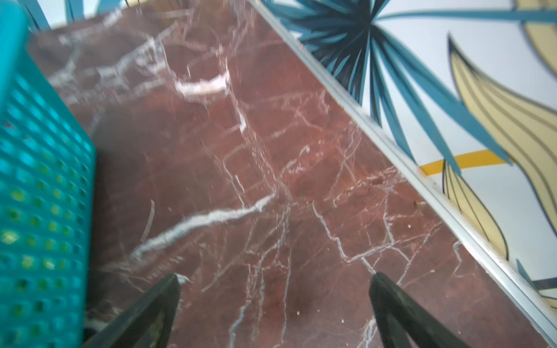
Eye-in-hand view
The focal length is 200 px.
Question: How much does the wrist need to advance for the fingertips to be even with the teal basket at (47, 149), in cm?
Answer: approx. 6.3 centimeters

Question: Please report the left/right offset of the teal basket from the gripper. Give it in cm.
Answer: 15.8 centimeters to the left

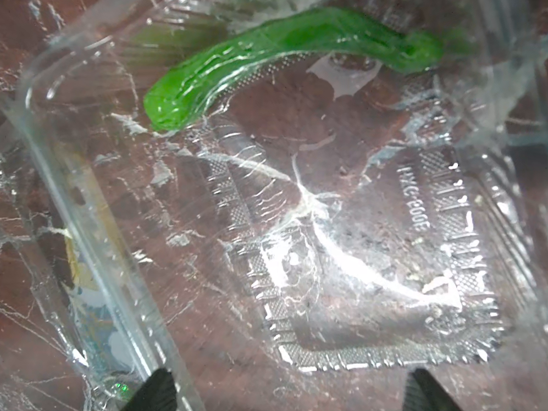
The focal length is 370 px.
Question: How much does the wrist need to advance for the fingertips to be even with the back container at (309, 244), in cm?
Answer: approx. 6.7 centimeters

Question: Please report the left/right offset of the small green pepper from the gripper. Give it in cm.
Answer: 1.0 centimeters to the right

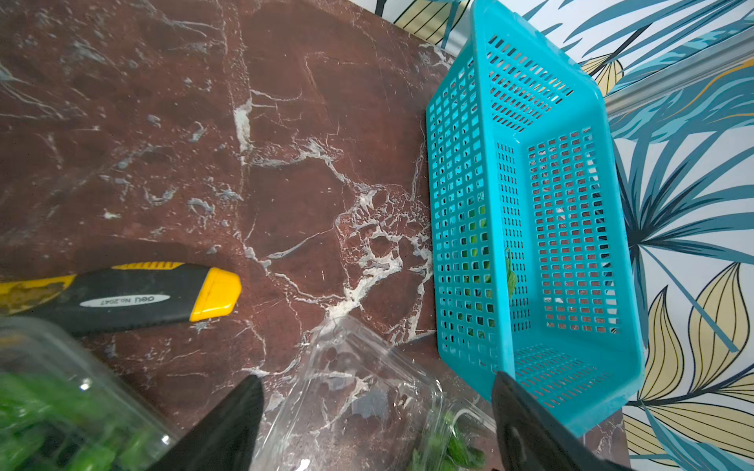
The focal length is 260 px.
Question: How much does the wrist need to advance for the fingertips to be even with the teal basket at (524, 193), in cm?
Answer: approx. 32.8 centimeters

Question: Please report the left/right offset of the teal basket from the gripper. Give it in cm.
Answer: 23.0 centimeters to the right

